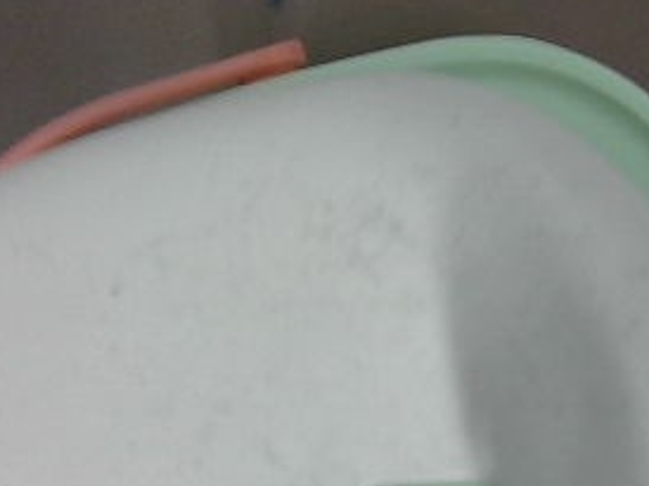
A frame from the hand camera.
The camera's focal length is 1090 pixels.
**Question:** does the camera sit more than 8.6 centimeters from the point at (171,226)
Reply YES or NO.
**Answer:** YES.

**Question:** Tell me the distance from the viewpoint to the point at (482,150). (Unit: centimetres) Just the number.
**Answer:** 17.8

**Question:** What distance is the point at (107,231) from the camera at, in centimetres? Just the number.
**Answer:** 21.4

